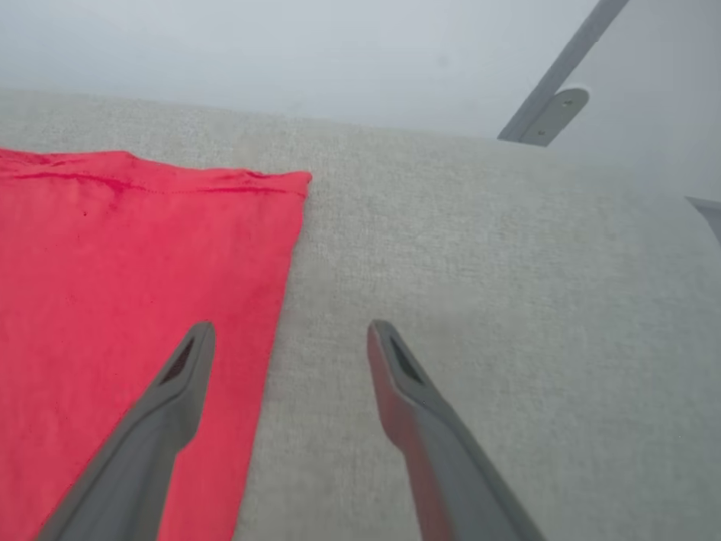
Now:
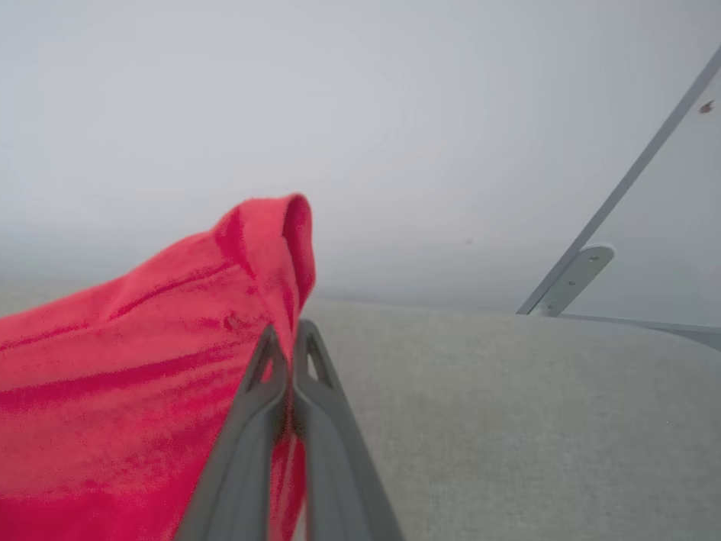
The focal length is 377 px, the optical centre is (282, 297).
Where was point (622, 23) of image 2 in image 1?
out of view
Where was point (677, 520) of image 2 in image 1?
[579, 290]
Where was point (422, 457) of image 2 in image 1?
[352, 233]
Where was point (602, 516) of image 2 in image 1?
[511, 284]
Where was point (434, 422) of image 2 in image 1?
[368, 203]
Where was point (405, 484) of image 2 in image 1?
[333, 254]
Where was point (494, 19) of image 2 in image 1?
out of view
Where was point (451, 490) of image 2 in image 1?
[375, 260]
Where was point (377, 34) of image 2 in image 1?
out of view
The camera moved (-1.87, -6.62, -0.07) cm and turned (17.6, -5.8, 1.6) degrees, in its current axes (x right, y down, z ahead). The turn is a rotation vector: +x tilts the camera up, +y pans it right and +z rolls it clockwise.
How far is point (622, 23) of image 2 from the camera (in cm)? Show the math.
Match in image 1: out of view, so can't triangulate
Depth by eye ≈ 24.8 cm
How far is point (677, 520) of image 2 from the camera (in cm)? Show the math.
Match in image 1: (579, 290)
Lens distortion: too large to triangulate
Depth by eye ≈ 18.7 cm
